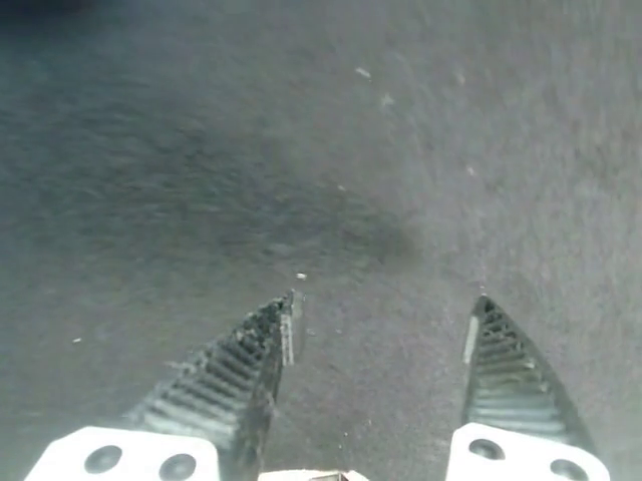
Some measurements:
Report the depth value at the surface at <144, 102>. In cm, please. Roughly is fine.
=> It's 13 cm away.
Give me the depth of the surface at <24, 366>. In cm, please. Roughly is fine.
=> 16 cm.
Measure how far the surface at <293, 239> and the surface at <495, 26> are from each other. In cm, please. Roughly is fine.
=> roughly 9 cm
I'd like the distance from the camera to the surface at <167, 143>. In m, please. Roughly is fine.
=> Looks like 0.14 m.
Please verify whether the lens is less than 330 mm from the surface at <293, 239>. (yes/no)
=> yes
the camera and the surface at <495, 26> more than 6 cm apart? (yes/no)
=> yes
